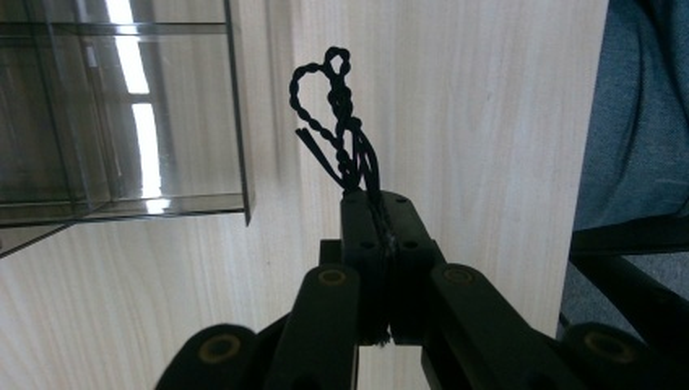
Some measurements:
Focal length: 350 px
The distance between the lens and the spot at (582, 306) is 90.6 cm.
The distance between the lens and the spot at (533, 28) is 18.2 cm.
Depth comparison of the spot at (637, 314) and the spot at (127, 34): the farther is the spot at (637, 314).
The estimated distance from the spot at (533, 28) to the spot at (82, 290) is 29.8 cm.
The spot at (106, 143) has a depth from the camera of 19.1 cm.
